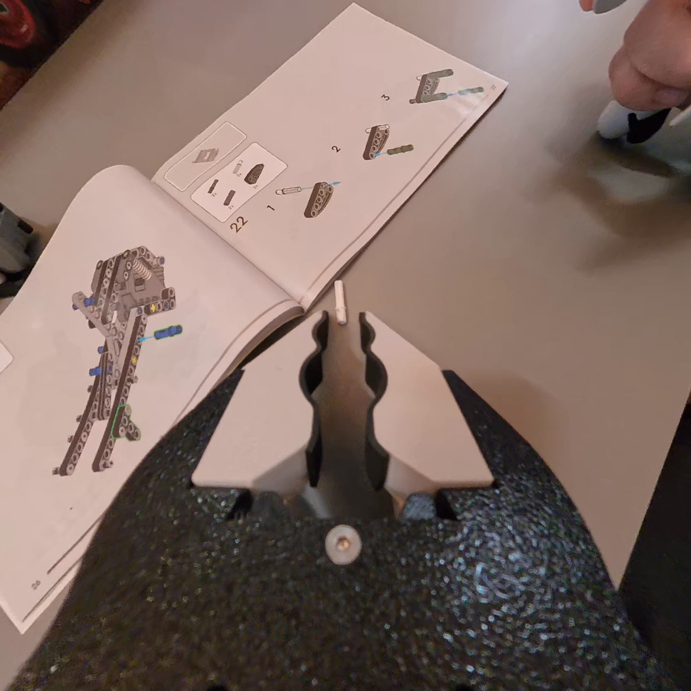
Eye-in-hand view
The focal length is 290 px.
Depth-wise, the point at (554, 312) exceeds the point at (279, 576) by 11 cm.
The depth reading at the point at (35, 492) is 14 cm.
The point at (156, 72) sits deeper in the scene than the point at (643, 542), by 4 cm.
